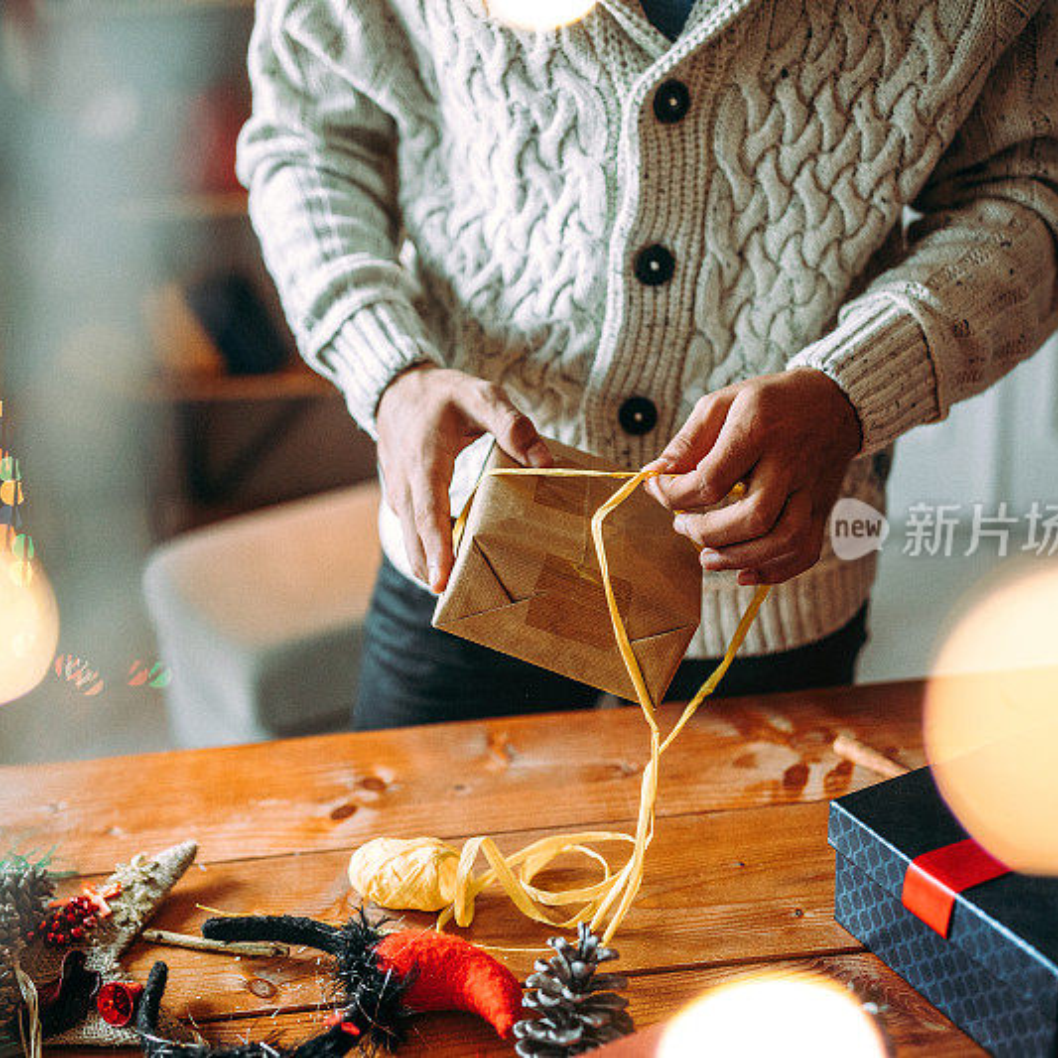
> need distance the red ribbon on gift box at <981, 866> to the red felt ornament at <453, 977>
Give it in millimetres.
The red felt ornament at <453, 977> lies at a distance from the red ribbon on gift box at <981, 866> of about 256 mm.
